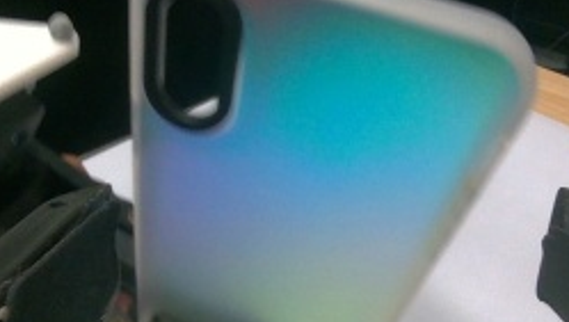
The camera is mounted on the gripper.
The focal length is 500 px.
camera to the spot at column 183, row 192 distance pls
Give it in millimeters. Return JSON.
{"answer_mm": 130}

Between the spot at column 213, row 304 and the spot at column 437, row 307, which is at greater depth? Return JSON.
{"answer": "spot at column 437, row 307"}

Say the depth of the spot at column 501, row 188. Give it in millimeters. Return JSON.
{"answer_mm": 366}

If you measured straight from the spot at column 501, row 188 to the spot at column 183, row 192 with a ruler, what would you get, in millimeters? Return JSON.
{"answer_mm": 300}

